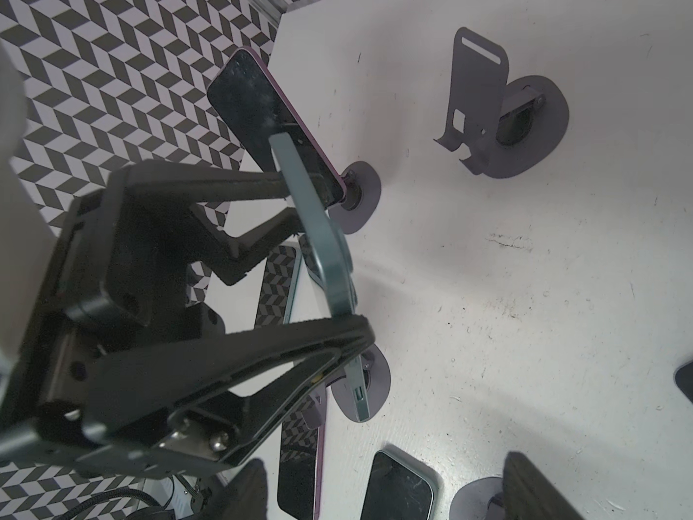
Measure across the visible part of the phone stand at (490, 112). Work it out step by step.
True span ≈ 10.1 cm
Opposite edges: (450, 85), (549, 152)
Apparent span = √((549 - 450)² + (152 - 85)²) = 120 px
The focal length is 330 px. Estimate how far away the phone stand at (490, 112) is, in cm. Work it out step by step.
Distance = focal length · true span / apparent span = 330 · 10.1 / 120 = 27.8 cm
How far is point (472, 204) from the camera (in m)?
0.313
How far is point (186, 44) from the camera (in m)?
0.559
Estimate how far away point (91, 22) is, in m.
0.469
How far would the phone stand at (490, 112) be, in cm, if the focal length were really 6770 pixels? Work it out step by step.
Distance = focal length · true span / apparent span = 6770 · 10.1 / 120 = 569.8 cm
